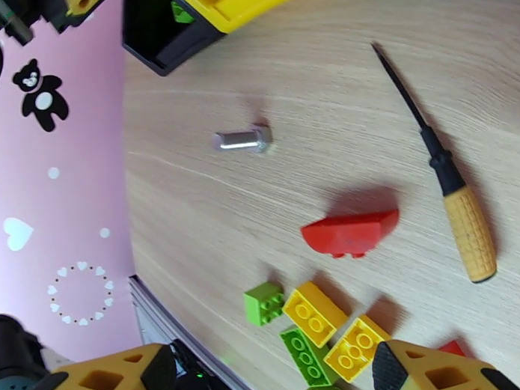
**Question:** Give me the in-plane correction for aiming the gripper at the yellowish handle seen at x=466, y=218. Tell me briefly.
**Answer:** Roughly 0.105m right and 0.011m up.

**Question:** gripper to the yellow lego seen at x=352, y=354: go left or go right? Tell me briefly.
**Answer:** From what I can see, right.

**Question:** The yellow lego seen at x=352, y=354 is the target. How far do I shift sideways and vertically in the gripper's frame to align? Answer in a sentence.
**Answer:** Shift 0.062m right and 0.121m down.

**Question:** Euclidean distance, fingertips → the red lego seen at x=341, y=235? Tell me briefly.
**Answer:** Approximately 0.119m.

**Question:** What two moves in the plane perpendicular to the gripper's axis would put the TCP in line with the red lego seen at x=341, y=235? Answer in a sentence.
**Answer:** Move the gripper 0.043m right and 0.023m down.

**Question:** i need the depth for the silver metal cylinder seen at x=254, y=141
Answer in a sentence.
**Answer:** I'd estimate 0.258m.

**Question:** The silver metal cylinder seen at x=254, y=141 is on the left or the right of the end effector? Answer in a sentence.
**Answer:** I'd say left.

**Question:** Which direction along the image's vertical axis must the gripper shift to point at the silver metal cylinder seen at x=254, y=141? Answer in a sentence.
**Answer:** Go up.

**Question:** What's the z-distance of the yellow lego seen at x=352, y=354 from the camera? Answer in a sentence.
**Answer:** I'd say 0.221m.

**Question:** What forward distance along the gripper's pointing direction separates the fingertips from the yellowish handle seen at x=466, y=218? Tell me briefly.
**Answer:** Still 0.070m.

